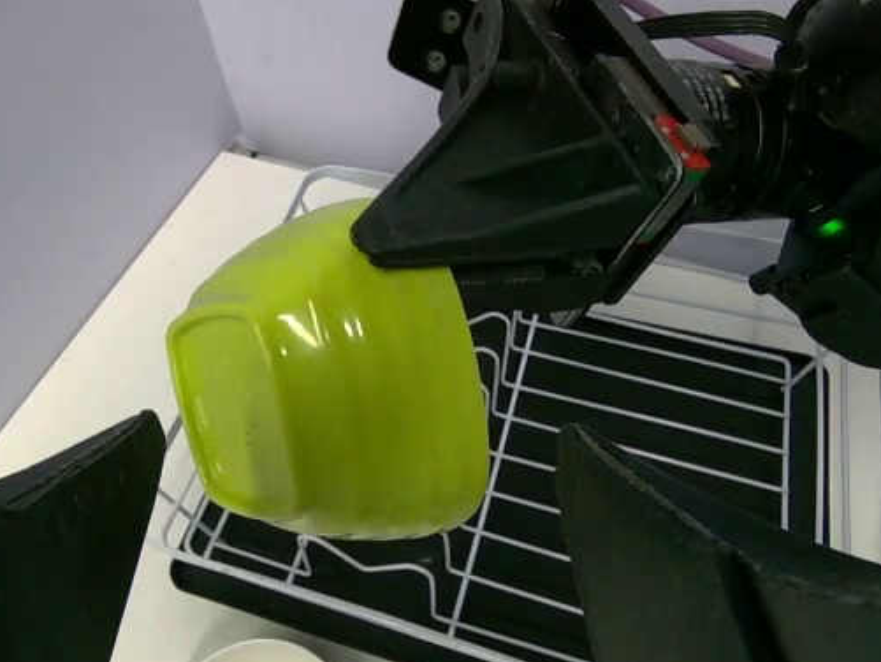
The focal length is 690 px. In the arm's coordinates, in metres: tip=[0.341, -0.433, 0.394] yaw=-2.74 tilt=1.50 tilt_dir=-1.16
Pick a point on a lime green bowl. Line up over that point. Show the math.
Lime green bowl: pixel (326, 377)
Spot straight below the gripper: (370, 487)
Error right in the image ~ -0.009 m
Error up in the image ~ 0.018 m
Image right, in the arm's axes = (cos(yaw), sin(yaw)) = (cos(-2.74), sin(-2.74)) = (-0.920, -0.391)
Image up, in the arm's axes = (-sin(yaw), cos(yaw)) = (0.391, -0.920)
Move = error right * image right + error up * image up = -0.009 * (-0.920, -0.391) + 0.018 * (0.391, -0.920) = (0.015, -0.013) m
New position = tip + move = (0.341, -0.433) + (0.015, -0.013) = (0.356, -0.446) m
Length of the move = sqrt(0.015**2 + (-0.013)**2) = 0.01985 m
Lined up before moving (within 0.02 m)? 0.01985 < 0.02, so yes
